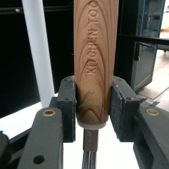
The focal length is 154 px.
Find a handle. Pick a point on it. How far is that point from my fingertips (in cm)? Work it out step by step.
Where the fingertips would meet: at (94, 93), depth ≈ 11.2 cm
Handle: at (96, 60), depth ≈ 8.4 cm
Forward = object depth - fingertip depth = 8.4 - 11.2 = -2.8 cm
Right of the fingertips ≈ -0.2 cm
Down from the fingertips ≈ -2.0 cm
Total distance = sqrt(forward^2 + right^2 + down^2) = sqrt((-2.8)^2 + (-0.2)^2 + (-2.0)^2) = 3.4 cm
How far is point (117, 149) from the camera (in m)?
0.415
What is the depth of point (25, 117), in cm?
56.5
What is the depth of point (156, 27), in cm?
175.2
